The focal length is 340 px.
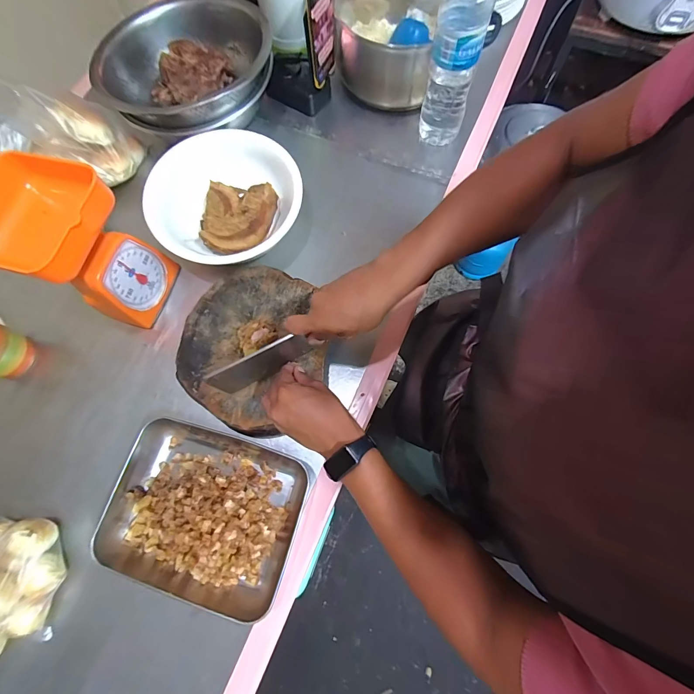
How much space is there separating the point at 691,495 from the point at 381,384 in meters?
0.39

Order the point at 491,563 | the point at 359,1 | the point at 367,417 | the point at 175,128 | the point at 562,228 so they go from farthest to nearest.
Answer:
the point at 359,1
the point at 175,128
the point at 367,417
the point at 491,563
the point at 562,228

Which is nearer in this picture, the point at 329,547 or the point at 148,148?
the point at 148,148

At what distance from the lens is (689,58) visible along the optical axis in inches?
8.64

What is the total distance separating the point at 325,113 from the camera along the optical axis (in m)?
0.67

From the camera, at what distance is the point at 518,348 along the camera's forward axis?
27.5 centimetres

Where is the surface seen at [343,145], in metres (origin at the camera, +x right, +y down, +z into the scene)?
(-0.007, -0.392, 0.654)

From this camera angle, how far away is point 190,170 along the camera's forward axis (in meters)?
0.58

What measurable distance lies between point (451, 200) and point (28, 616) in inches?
28.06

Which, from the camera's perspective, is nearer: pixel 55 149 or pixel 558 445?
pixel 558 445

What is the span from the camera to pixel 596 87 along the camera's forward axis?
1.31m

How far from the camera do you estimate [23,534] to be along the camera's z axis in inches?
16.97

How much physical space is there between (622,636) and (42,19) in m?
2.24

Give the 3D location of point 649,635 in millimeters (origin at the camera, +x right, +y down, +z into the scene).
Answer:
(145, 138, 161)

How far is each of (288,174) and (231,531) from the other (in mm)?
553

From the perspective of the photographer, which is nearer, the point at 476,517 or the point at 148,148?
the point at 476,517

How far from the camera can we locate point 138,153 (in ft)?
2.13

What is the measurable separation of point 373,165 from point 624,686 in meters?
0.71

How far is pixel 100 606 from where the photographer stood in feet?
1.51

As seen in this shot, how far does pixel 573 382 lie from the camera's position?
8.86 inches

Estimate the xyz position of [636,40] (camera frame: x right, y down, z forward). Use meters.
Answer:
(0.728, -0.771, 0.847)

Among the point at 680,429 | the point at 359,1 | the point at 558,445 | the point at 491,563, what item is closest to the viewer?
the point at 680,429

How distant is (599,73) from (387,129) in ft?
3.96
